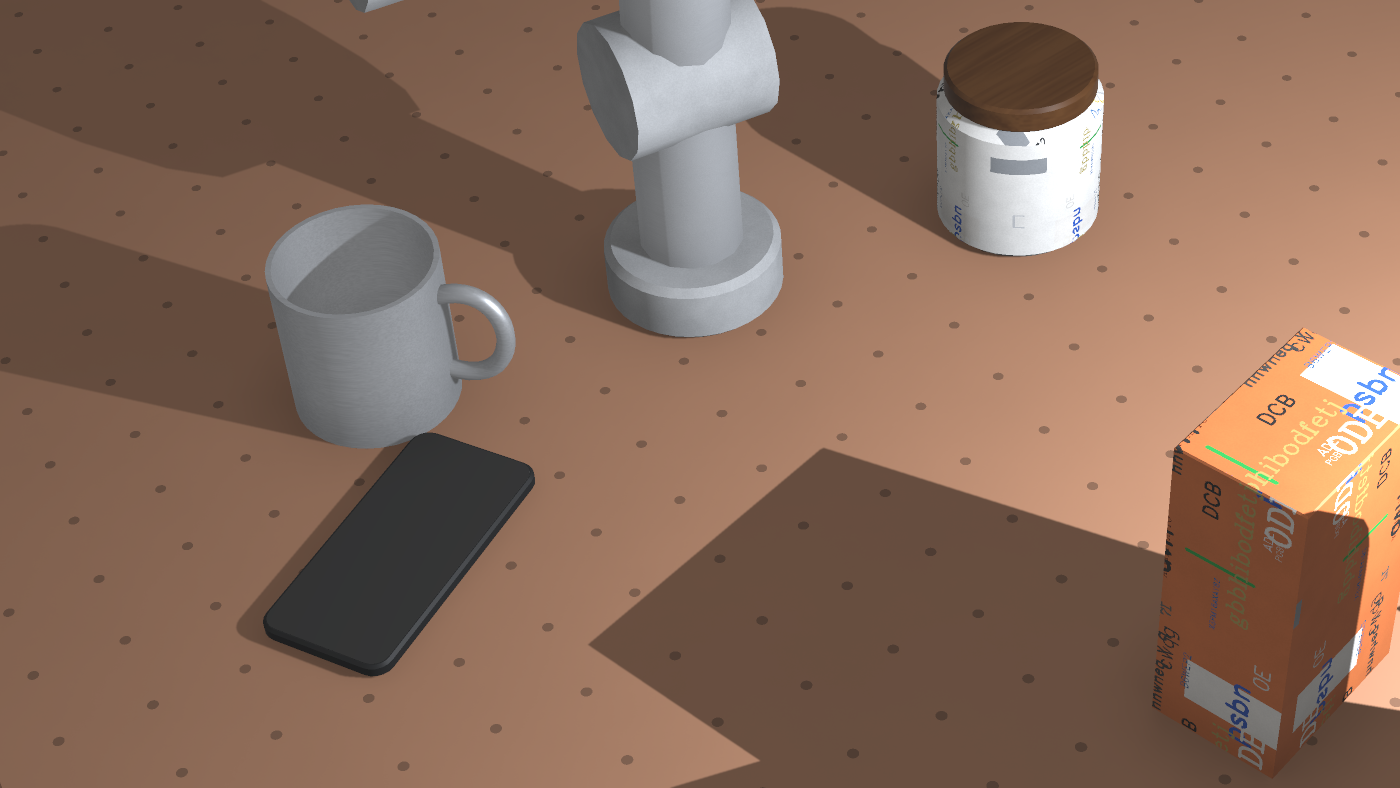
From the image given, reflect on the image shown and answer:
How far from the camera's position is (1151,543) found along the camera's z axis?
127.1cm

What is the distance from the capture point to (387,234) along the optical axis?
136.6cm

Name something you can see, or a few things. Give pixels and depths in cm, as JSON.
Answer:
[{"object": "mug", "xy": [381, 350], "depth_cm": 131.1}, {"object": "phone", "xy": [399, 554], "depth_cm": 128.7}]

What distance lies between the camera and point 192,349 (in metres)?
1.421

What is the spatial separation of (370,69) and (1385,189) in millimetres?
610

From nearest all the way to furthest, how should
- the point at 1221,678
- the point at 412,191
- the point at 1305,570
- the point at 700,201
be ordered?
the point at 1305,570 < the point at 1221,678 < the point at 700,201 < the point at 412,191

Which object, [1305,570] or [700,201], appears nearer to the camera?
[1305,570]

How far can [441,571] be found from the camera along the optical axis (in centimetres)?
127.7

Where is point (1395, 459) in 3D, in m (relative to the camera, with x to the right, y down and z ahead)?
(0.293, 0.028, 1.096)

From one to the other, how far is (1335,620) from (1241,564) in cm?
6.7

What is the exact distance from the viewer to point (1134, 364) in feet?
4.476

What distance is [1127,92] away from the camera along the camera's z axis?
1.535m

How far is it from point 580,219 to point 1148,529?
390 millimetres

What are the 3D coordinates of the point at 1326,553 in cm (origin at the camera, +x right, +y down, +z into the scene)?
(26.1, 6.6, 108.2)

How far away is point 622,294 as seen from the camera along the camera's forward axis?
1.401 metres

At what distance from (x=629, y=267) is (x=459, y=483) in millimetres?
159

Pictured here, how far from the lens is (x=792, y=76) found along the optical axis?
156.7 centimetres

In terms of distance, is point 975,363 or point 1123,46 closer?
point 975,363
